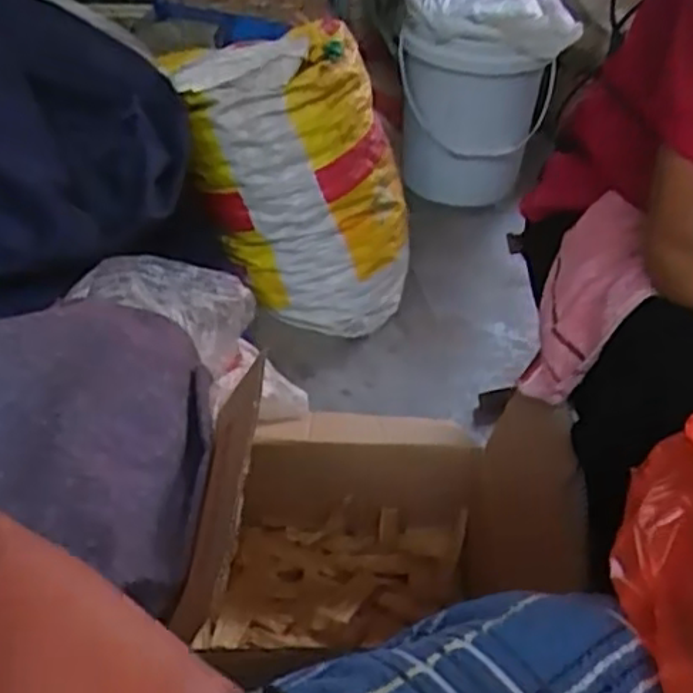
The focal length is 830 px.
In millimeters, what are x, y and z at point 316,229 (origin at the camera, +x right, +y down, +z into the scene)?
(-43, -170, 1211)

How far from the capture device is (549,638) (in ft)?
1.264

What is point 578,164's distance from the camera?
2.720 feet

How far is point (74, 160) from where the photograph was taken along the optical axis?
3.163 ft

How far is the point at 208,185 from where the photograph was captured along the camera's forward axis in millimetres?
1198

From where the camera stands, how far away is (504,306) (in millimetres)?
1380

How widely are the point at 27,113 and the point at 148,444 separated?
17.85 inches

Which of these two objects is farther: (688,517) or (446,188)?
(446,188)

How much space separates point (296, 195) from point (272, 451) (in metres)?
0.454

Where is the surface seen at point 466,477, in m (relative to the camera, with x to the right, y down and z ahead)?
(0.127, 0.139, 0.881)

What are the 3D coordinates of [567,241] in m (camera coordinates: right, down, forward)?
(0.194, -0.093, 0.731)

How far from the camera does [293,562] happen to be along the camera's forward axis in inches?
34.13

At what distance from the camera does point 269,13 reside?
150.4 centimetres

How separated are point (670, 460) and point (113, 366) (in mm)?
542

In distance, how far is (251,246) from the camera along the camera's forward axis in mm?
1246

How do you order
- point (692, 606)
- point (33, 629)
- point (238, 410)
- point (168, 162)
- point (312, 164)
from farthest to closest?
point (312, 164) > point (168, 162) > point (238, 410) > point (692, 606) > point (33, 629)

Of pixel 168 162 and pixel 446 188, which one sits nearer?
pixel 168 162

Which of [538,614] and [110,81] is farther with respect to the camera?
[110,81]

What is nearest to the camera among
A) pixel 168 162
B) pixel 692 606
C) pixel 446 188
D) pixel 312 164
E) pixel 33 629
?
pixel 33 629

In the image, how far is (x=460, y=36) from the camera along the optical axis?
4.782ft

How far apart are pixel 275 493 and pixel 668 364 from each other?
44.5 cm

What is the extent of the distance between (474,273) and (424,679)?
1102 millimetres

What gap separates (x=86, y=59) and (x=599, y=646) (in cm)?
94.7
